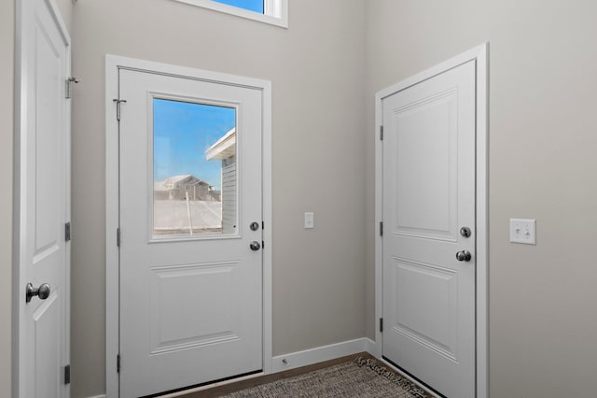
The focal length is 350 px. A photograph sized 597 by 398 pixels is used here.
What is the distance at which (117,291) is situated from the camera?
2049 millimetres

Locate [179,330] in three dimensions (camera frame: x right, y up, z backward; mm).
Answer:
(-756, -833, -2213)

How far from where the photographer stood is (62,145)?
5.80ft

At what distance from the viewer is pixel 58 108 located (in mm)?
1673

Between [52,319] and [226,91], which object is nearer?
[52,319]

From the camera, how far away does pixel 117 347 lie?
2.05 metres

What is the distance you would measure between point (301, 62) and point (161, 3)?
99 centimetres

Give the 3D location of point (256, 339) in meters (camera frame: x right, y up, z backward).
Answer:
(-0.30, -0.98, -2.43)

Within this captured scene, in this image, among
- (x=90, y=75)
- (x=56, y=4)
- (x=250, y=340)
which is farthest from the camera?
(x=250, y=340)

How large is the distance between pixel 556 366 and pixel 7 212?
7.24ft

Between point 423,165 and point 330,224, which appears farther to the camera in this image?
point 330,224

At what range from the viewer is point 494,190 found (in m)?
1.79

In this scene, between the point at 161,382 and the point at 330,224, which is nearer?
the point at 161,382

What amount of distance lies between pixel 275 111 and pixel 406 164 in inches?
38.9

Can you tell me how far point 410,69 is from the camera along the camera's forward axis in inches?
92.4

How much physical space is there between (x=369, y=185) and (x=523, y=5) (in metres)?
1.46

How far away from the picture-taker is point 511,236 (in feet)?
5.62

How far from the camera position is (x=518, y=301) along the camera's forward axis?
5.54ft

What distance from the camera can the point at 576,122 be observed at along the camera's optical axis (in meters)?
1.46

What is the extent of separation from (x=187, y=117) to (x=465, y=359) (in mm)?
2200

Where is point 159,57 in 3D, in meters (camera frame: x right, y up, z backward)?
(-0.86, 0.88, -2.16)

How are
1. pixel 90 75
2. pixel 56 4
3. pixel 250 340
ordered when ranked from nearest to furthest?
pixel 56 4
pixel 90 75
pixel 250 340

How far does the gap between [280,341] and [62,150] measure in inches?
71.5
